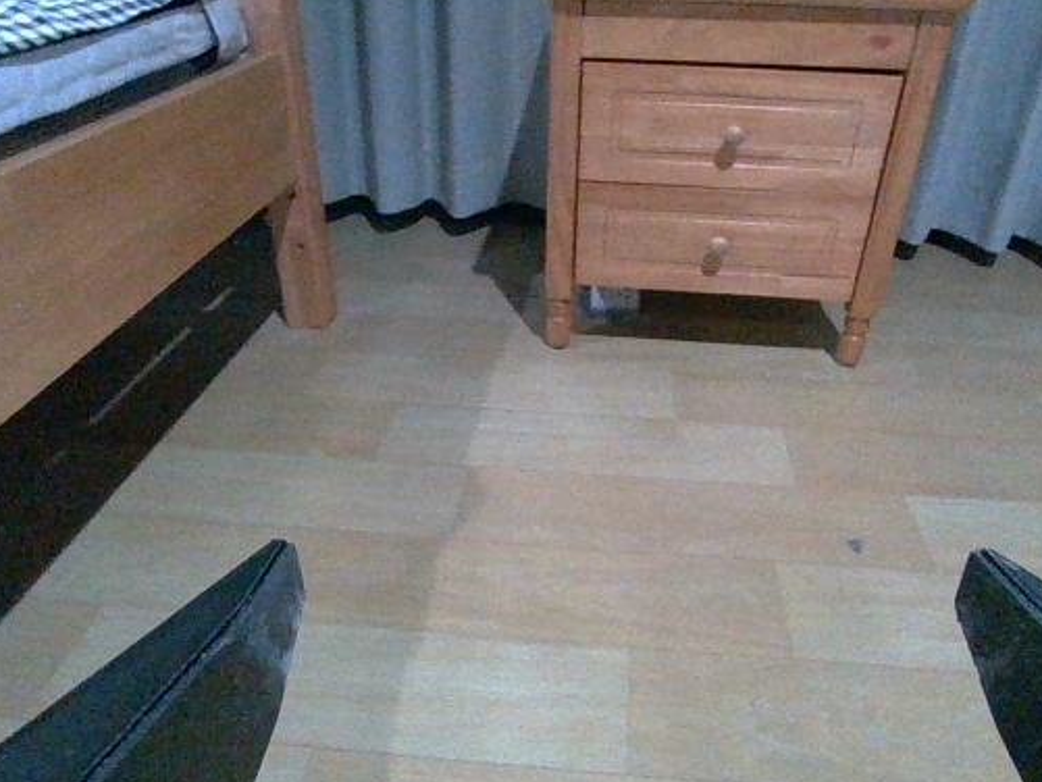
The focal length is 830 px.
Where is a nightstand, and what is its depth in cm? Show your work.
Position in the image: (741, 96)
Edge pixels: (550, 141), (915, 165)
Size in pixels = sqrt((915 - 550)^2 + (165 - 141)^2) = 366 px
True size ≈ 43.8 cm
Depth = focal length * true size / size in pixels = 830 * 43.8 / 366 = 99.3 cm
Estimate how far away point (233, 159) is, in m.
0.851
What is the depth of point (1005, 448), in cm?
99.2
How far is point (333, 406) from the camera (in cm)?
103.9
